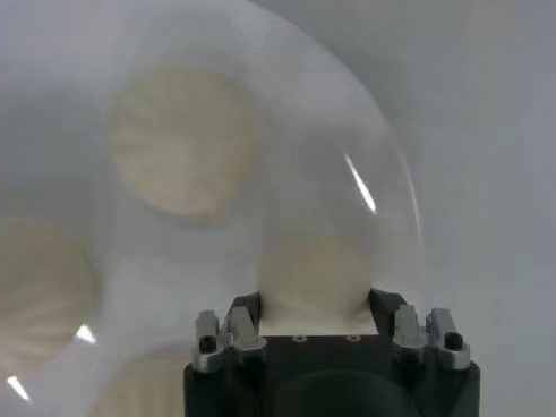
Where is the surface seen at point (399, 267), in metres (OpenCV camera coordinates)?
(0.080, 0.039, 0.242)

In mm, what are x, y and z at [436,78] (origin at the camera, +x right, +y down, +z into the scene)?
(118, -97, 272)

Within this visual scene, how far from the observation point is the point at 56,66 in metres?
0.194

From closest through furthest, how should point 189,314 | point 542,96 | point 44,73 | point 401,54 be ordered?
point 44,73 < point 189,314 < point 401,54 < point 542,96

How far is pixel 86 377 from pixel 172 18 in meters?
0.201

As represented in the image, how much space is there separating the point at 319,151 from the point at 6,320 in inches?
7.67

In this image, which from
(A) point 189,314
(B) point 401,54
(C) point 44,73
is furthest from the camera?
(B) point 401,54

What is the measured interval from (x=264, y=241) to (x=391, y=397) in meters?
0.128

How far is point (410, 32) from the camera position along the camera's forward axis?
0.265 m

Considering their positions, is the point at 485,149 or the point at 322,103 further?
the point at 485,149

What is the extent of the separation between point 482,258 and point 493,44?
17.0 centimetres

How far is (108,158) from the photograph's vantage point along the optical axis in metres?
0.211

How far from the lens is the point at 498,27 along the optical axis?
0.285 meters

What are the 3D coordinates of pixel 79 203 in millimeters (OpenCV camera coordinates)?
(-108, -3, 209)

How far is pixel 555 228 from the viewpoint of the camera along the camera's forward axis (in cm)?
30.8

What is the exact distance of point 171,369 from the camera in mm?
223

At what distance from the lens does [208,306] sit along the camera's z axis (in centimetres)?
22.9

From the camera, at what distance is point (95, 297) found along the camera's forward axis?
0.213m

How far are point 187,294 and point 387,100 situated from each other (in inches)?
7.39

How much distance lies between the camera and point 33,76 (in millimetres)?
193

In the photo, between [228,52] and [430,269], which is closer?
[228,52]

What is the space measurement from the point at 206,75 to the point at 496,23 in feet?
0.770
